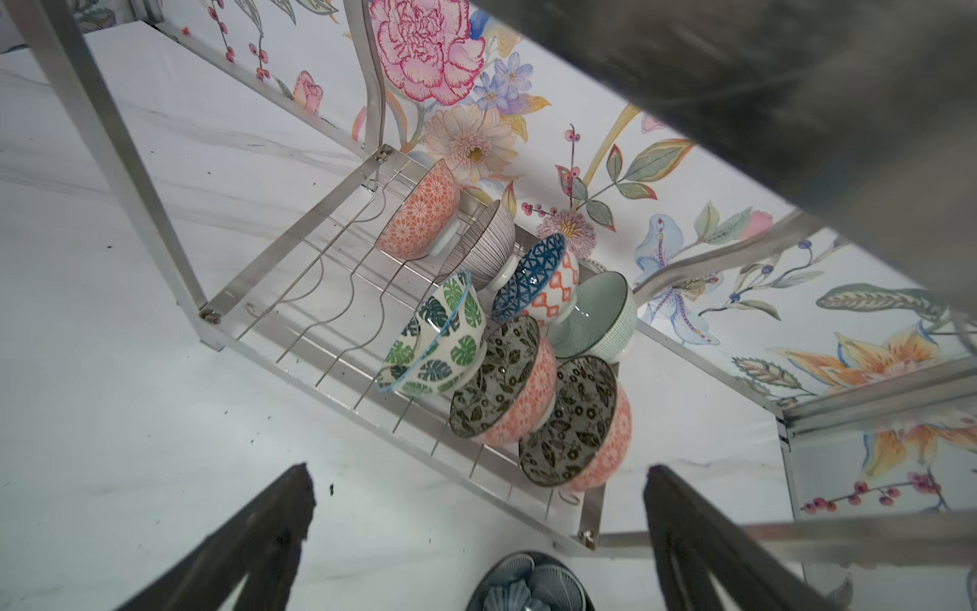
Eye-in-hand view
<question>Please tell me the depth of the pink floral-lined ceramic bowl at <419, 232> as seen from the camera. Measure in centimeters. Just the number.</question>
<answer>33.4</answer>
<question>What gripper opening do I need for the pink floral-lined ceramic bowl at <419, 232>, in centimeters? Just the number.</question>
<answer>6.2</answer>
<question>Whats the length of the pink floral-lined ceramic bowl at <419, 232>
Measure in centimeters. Just the number.</question>
<answer>9.5</answer>
